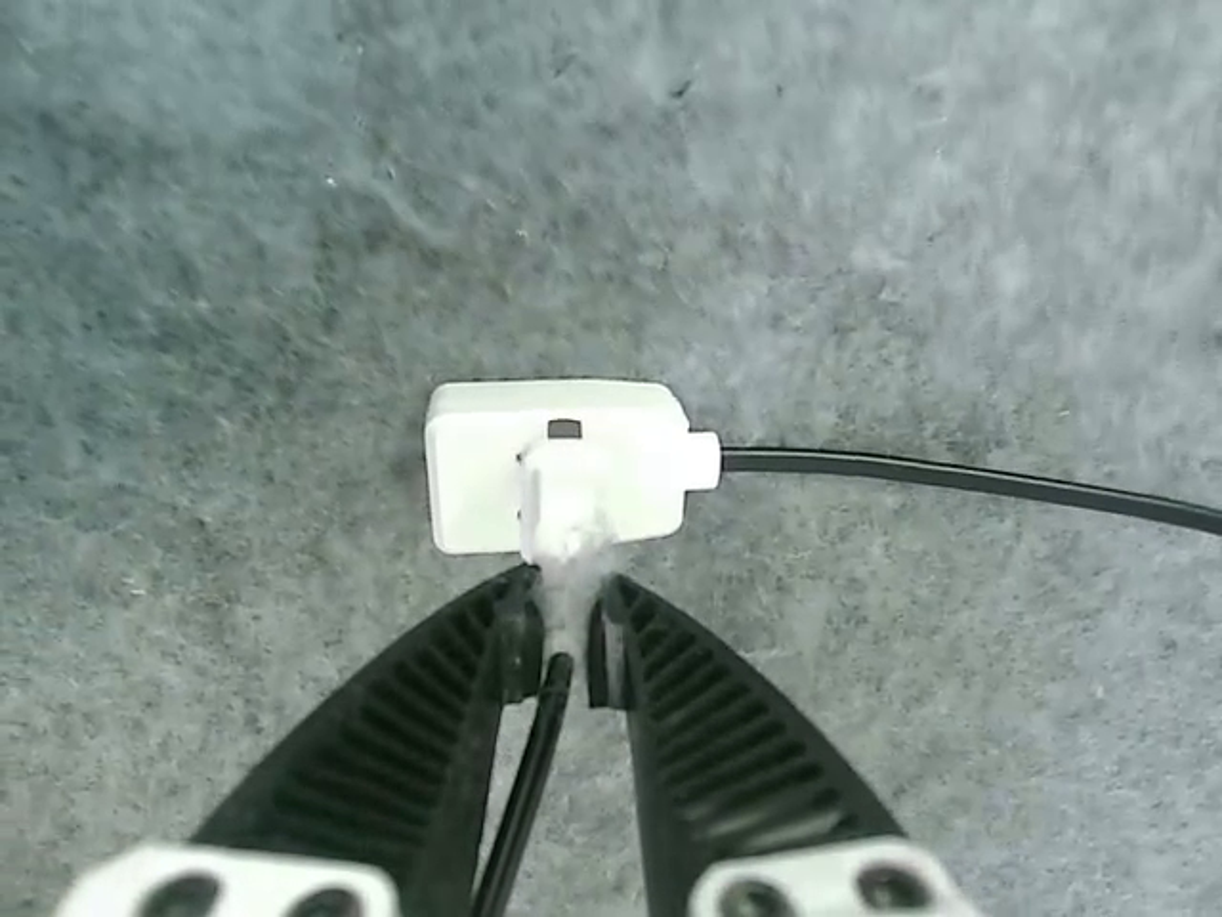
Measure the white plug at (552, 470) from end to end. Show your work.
Real size: about 5.6 cm
Edges: (428, 470), (718, 470)
Size in pixels = 718 - 428 = 290 px
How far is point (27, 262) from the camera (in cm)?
15.9
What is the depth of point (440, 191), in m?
0.158
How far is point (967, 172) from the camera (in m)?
0.161
